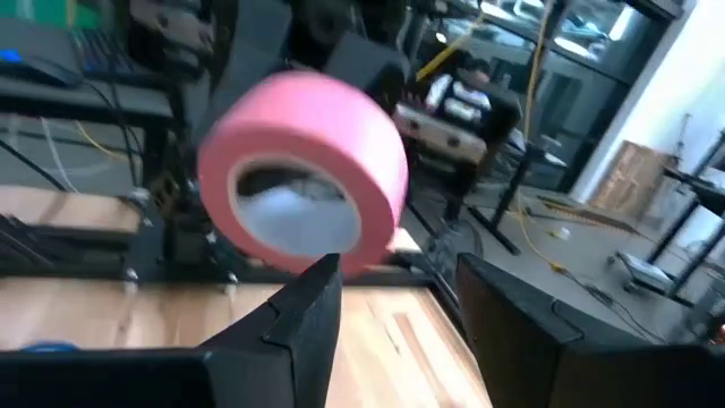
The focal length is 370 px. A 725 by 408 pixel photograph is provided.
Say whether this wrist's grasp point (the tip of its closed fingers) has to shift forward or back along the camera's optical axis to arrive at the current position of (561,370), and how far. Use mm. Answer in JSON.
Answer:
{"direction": "back", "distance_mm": 51}

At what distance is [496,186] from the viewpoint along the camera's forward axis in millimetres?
3857

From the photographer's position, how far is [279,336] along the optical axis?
0.061 meters

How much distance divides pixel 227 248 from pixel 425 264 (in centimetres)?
32.1

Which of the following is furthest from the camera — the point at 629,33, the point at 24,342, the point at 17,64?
the point at 629,33

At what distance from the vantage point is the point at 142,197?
1.780 ft

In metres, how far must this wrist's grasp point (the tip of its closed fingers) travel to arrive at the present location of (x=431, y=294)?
0.500

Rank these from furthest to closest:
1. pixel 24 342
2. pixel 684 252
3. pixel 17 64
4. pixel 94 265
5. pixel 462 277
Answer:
1. pixel 684 252
2. pixel 17 64
3. pixel 94 265
4. pixel 24 342
5. pixel 462 277

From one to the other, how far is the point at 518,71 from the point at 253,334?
13.454 ft

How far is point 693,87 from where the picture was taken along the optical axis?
152.30 inches

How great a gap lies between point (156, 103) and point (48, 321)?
0.522 m

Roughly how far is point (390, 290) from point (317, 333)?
50.0cm

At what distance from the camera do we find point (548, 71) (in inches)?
149.62

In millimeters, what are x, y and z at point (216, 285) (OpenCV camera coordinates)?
(-189, 100, 456)

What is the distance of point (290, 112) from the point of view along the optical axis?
0.099m

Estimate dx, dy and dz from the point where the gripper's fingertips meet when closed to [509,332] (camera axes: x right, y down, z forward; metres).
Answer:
(0.018, 0.008, -0.035)

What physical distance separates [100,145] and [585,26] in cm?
434.6

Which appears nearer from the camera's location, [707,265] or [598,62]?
[707,265]

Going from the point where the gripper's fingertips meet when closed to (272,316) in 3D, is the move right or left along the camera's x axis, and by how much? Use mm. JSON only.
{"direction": "left", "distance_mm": 28}

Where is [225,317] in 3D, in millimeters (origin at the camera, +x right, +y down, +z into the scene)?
(-163, 129, 418)

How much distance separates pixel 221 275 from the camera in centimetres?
45.3

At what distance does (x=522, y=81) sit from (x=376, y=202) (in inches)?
160.88

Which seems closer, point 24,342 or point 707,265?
point 24,342

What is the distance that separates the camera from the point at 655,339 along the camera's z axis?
233.5 centimetres

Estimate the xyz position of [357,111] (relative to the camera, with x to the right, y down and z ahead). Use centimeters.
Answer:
(-0.3, -2.7, 10.8)

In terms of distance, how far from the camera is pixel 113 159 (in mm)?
2280

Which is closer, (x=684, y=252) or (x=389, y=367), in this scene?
(x=389, y=367)
